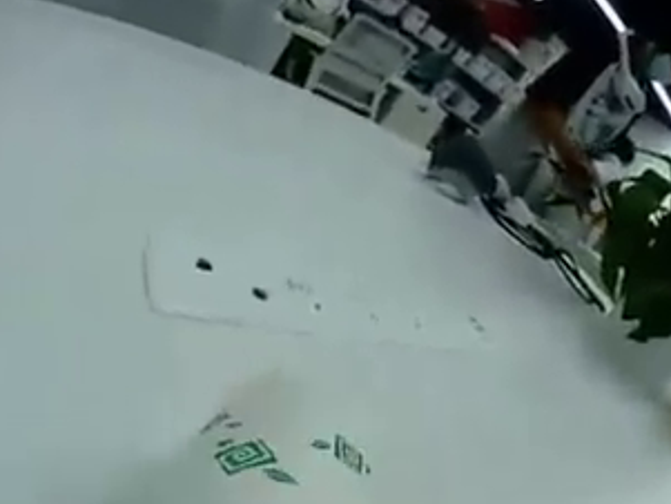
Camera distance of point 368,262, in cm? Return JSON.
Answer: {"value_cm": 36.9}
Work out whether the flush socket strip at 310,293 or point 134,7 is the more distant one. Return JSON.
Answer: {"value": "point 134,7"}
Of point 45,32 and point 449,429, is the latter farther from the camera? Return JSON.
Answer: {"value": false}
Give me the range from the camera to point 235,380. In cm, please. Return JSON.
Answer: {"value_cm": 19.9}
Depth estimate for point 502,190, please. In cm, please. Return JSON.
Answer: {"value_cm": 89.7}
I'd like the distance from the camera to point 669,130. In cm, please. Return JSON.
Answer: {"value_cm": 494.7}
